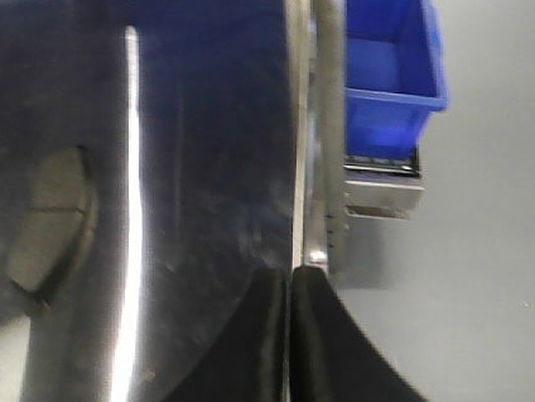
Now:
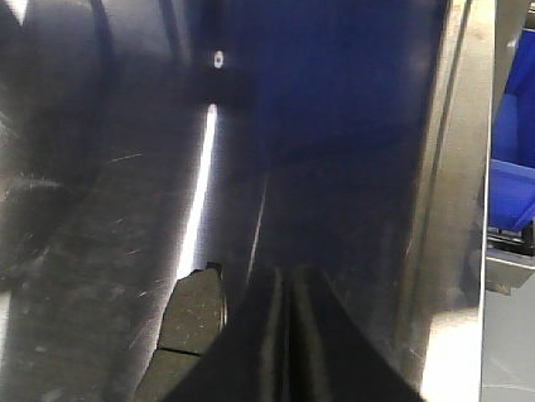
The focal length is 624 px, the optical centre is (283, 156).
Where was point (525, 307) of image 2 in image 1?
[425, 230]
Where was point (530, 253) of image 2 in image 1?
[417, 176]
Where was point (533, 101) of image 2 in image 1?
[406, 43]
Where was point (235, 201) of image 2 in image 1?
[95, 98]
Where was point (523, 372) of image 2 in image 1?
[428, 285]
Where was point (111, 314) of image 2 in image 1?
out of view
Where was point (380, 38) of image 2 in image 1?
out of view
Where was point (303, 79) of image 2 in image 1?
out of view
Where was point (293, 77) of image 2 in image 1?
out of view
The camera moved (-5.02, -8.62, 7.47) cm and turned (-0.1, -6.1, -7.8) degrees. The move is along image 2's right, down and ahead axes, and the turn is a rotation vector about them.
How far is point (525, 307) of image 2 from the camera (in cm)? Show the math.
Match in image 1: (425, 230)
Lens distortion: small
Corrected for the turn = (425, 230) rotated by (0.1, 6.1, 7.8) degrees = (485, 255)
Disparity in y = 255 - 307 = -52 px
Pixels from centre = 255 - 156 = 99 px
Depth = (focal length * move down - pixels from centre * move ahead) / disparity = (624 * (-8.62) - 99 * 7.47) / (-52) = (-5378.88 - 739.53) / (-52) = -6118.41 / (-52) = 117.7 cm
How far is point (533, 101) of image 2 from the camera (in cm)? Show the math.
Match in image 1: (406, 43)
Lens distortion: small
Corrected for the turn = (406, 43) rotated by (0.1, 6.1, 7.8) degrees = (492, 61)
Disparity in x = 492 - 533 = -41 px
Pixels from centre = 492 - 283 = 209 px
Depth = (focal length * move right - pixels from centre * move ahead) / disparity = (624 * (-5.02) - 209 * 7.47) / (-41) = (-3132.48 - 1561.23) / (-41) = -4693.71 / (-41) = 114.5 cm
